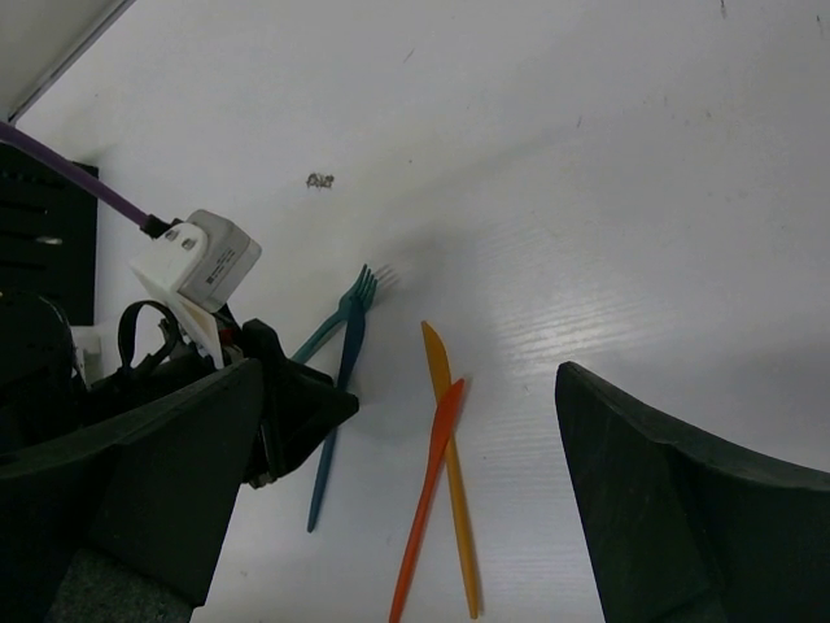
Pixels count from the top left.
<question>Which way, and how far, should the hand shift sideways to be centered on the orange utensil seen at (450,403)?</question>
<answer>right 2.1 cm</answer>
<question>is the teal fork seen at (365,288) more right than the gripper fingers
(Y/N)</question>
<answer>N</answer>
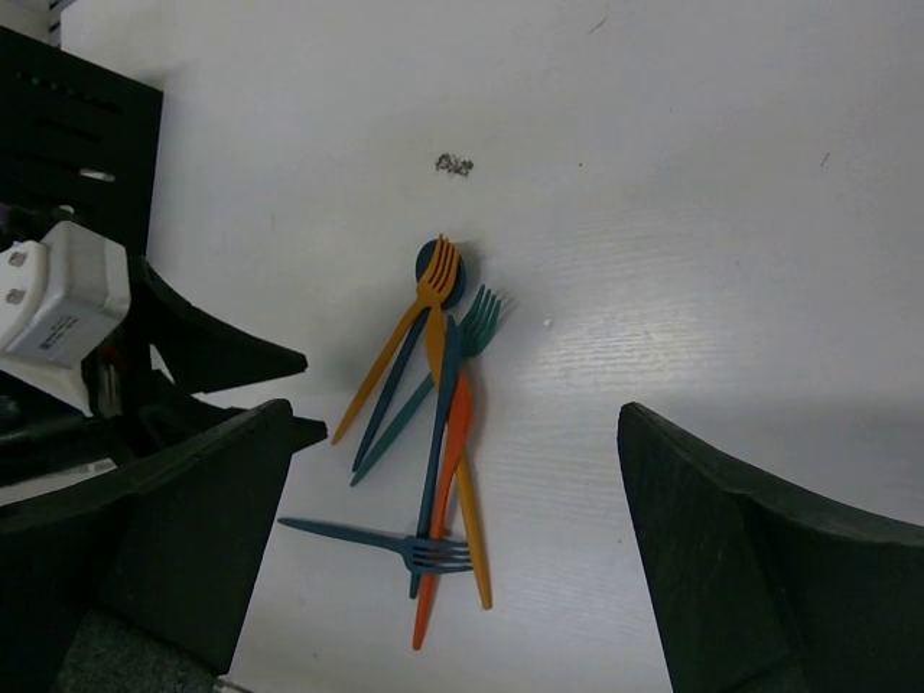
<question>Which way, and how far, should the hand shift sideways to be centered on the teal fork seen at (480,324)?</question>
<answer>right 0.8 cm</answer>
